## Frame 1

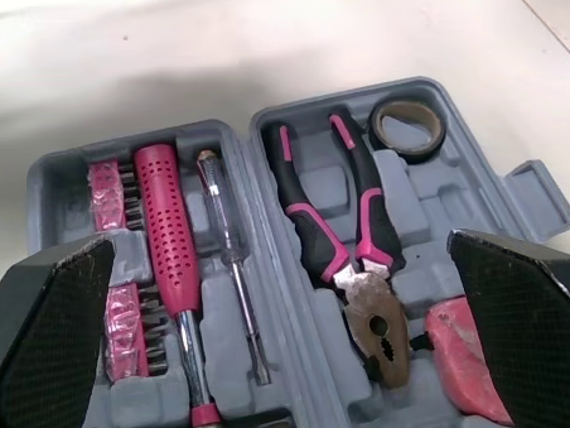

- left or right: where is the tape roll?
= right
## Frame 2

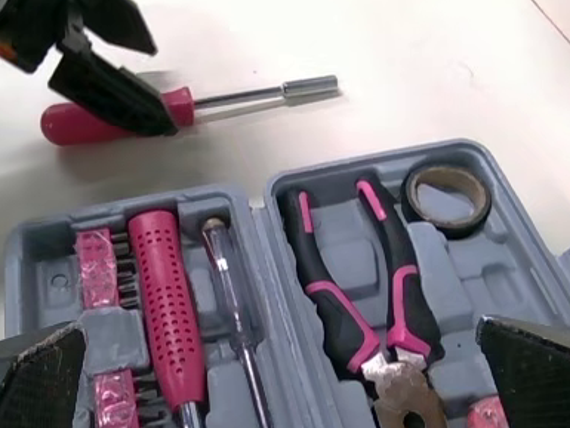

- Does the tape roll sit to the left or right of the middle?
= right
